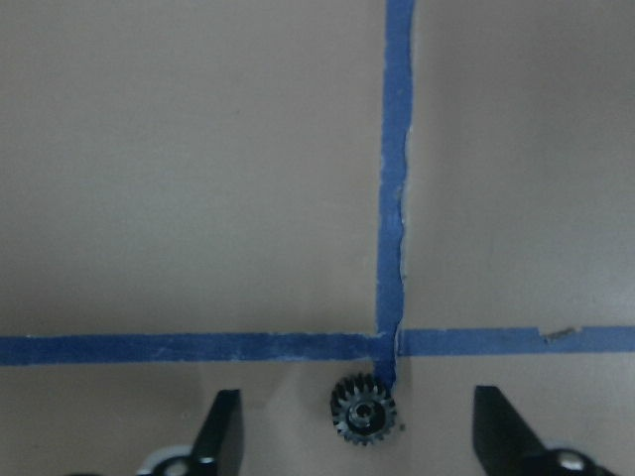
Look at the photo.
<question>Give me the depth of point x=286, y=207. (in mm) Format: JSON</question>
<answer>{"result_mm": 148}</answer>
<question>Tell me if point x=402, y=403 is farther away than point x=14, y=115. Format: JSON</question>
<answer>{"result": true}</answer>
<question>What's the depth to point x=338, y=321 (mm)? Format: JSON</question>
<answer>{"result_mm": 159}</answer>
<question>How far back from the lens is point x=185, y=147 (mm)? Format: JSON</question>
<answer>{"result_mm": 141}</answer>
